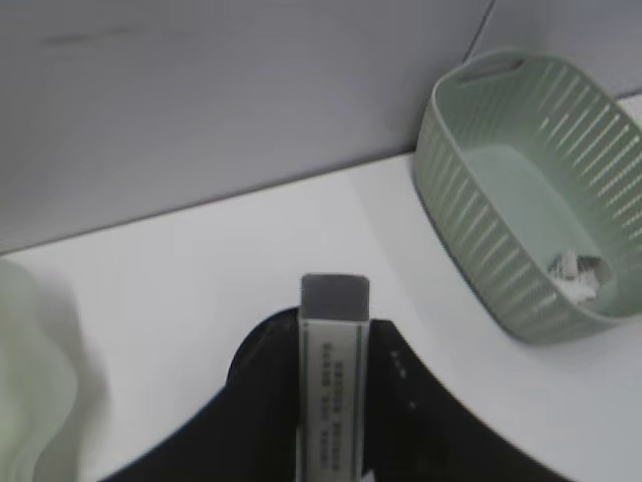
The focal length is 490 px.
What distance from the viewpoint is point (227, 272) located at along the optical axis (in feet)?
1.21

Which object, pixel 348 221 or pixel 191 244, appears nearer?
pixel 191 244

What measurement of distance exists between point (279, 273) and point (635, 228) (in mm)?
282

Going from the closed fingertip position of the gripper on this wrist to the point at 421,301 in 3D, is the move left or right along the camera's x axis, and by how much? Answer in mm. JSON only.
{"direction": "right", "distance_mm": 74}

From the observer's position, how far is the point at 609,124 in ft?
1.32

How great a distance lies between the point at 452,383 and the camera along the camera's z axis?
13.72 inches

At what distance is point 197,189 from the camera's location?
0.38 meters

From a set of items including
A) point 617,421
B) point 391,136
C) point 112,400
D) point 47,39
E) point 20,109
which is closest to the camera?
point 47,39

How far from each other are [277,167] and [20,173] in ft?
0.58

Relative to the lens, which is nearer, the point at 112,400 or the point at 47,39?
the point at 47,39

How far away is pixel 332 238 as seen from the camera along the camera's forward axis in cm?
39.6

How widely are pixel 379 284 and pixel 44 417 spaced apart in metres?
0.23

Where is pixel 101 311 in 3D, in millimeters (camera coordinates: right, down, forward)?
(-150, 60, 340)

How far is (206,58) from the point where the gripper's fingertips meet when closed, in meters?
0.22

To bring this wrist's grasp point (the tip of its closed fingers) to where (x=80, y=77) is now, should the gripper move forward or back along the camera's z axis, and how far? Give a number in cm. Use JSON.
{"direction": "forward", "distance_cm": 13.9}

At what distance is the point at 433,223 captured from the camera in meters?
0.42

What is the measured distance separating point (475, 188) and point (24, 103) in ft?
0.89

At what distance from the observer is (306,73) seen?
1.067 feet

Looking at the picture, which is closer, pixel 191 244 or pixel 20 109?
pixel 20 109

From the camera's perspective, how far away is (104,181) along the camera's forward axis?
1.094 feet

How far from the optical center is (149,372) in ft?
1.06

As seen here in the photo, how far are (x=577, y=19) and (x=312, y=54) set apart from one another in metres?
0.24

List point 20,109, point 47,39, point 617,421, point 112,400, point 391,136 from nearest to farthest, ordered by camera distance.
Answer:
point 47,39
point 20,109
point 112,400
point 617,421
point 391,136

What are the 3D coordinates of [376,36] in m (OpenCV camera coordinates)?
(0.036, -0.122, 0.324)

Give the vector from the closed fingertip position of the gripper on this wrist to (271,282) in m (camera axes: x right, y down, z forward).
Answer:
(-0.040, 0.009, 0.249)

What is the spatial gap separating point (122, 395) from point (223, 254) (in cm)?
11.6

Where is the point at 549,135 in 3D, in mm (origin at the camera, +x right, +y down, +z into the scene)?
(205, -80, 448)
